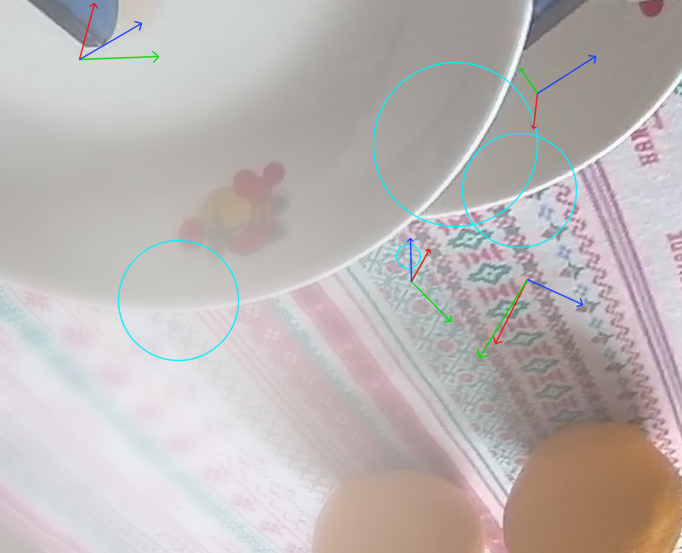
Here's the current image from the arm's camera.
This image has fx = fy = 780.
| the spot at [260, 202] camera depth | 169 millimetres |
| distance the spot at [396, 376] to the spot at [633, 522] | 116 millimetres |
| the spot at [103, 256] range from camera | 178 millimetres |
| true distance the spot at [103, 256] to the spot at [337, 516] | 218 millimetres |
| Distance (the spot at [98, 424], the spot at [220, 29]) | 301 millimetres |
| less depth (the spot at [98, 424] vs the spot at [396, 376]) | the spot at [396, 376] |
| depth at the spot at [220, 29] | 159 millimetres |
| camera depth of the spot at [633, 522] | 279 millimetres |
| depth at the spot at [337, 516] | 353 millimetres |
